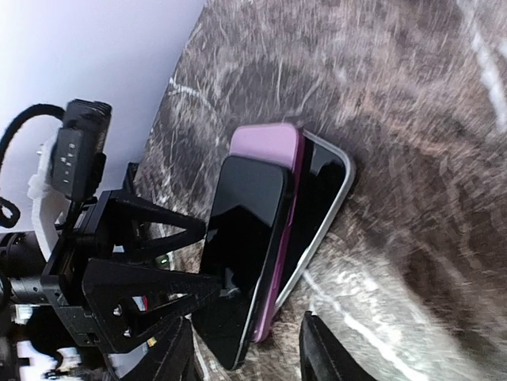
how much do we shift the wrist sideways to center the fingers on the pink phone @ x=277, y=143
Around 1.8 cm right.
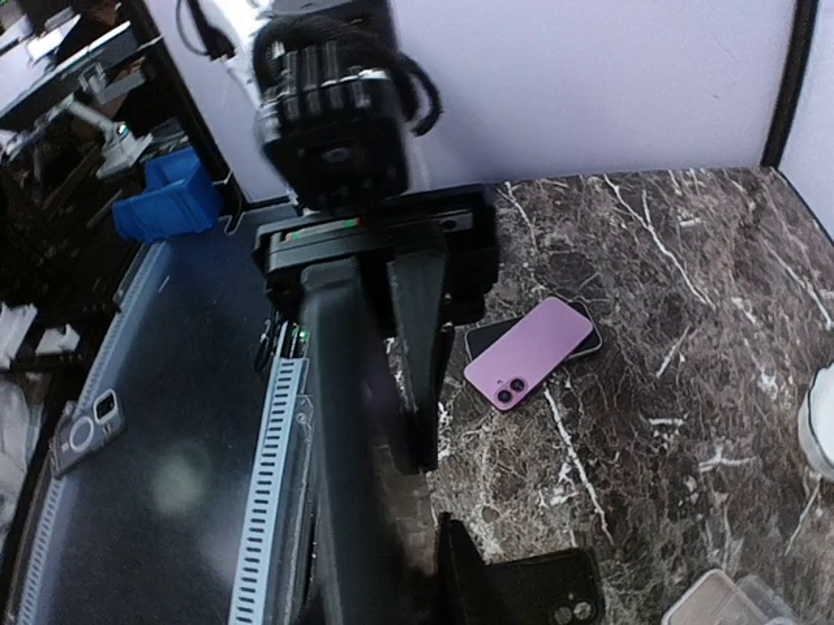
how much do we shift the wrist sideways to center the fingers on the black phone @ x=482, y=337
Around 8.6 cm right.
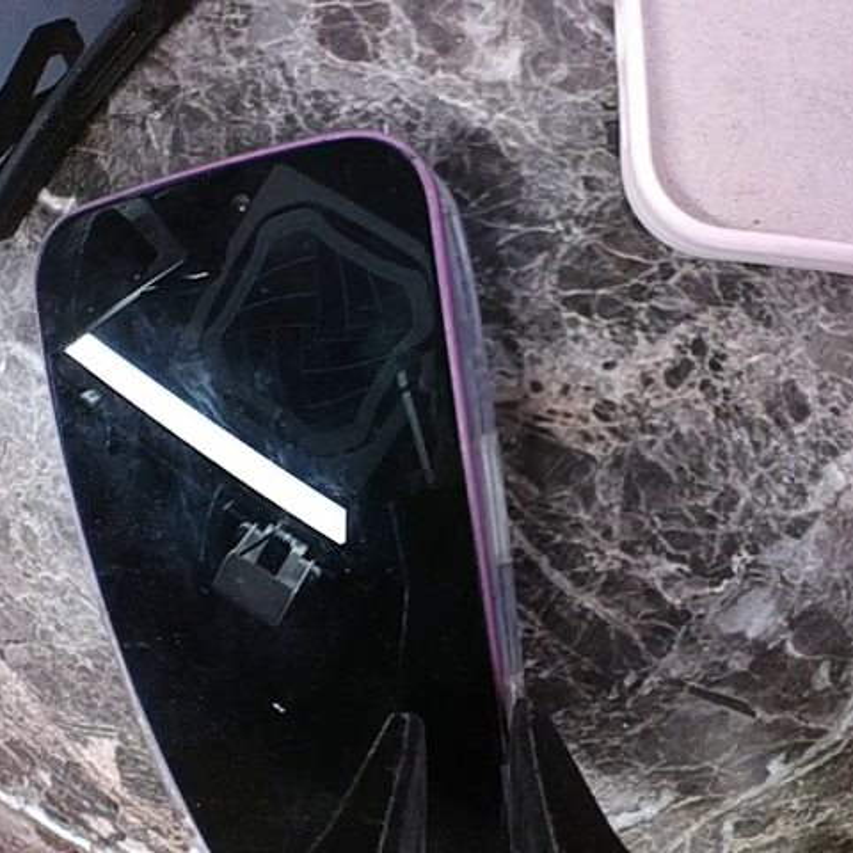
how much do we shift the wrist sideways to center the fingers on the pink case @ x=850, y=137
Around 6.8 cm right.
